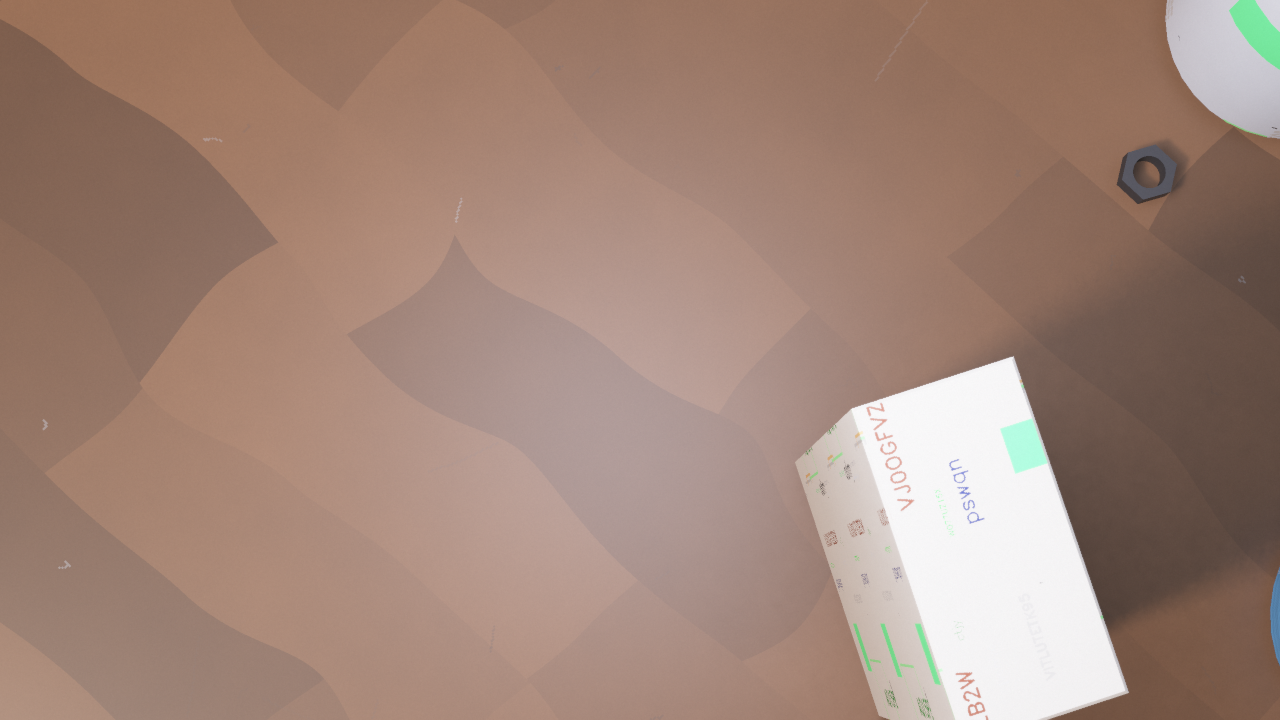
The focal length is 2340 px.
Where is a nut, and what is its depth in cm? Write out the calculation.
Location: (1159, 162)
Edges: (1125, 155), (1167, 193)
Size in the image = sqrt((1167 - 1125)^2 + (193 - 155)^2) = 57 px
Real size: about 1.8 cm
Depth = focal length * real size / size in the image = 2340 * 1.8 / 57 = 73.9 cm
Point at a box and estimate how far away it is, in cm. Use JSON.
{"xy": [958, 555], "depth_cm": 55.7}
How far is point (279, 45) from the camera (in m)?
0.763
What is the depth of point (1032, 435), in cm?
56.0
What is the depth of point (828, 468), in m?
0.655
